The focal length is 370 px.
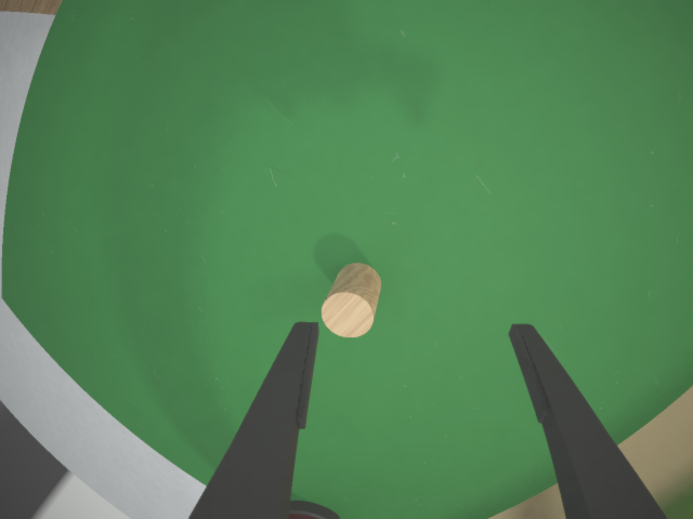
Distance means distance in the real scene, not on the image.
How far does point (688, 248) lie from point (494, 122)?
204 millimetres

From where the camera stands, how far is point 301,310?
0.30m

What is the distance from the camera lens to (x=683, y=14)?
14.4 centimetres

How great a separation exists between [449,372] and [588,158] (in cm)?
20.6

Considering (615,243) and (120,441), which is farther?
(120,441)

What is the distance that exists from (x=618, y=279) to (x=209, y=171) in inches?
13.25

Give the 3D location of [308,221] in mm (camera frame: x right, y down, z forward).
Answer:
(-28, -28, 269)

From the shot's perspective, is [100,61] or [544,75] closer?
[544,75]

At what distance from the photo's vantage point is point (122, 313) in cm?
35.1

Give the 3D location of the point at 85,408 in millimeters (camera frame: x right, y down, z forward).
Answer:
(-1856, 1032, 1985)

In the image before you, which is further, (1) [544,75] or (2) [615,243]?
(2) [615,243]

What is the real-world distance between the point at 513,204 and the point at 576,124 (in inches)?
2.91

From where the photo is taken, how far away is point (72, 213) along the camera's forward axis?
1.037ft

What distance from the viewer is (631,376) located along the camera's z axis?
0.873 feet

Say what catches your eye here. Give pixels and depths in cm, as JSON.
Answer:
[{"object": "cylinder", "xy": [352, 301], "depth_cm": 23.3}]

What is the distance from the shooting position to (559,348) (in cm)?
26.9

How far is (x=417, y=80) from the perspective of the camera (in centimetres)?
21.6

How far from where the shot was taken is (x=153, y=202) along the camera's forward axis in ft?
0.95
